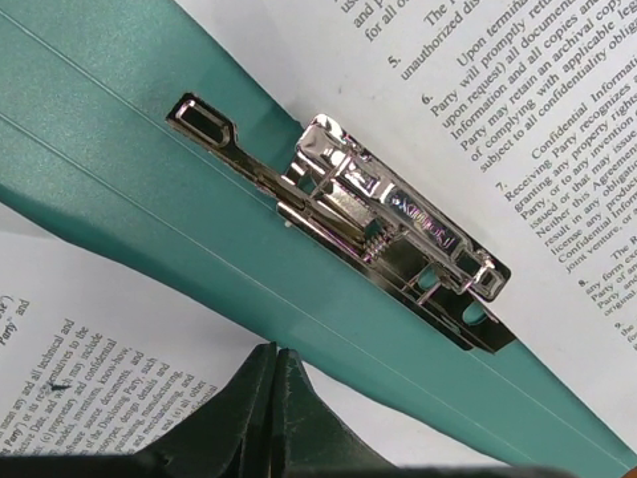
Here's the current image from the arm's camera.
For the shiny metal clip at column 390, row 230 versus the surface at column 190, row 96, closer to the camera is the surface at column 190, row 96.
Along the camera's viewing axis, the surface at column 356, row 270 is 15.5 centimetres out.
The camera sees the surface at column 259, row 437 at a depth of 8.4 centimetres.
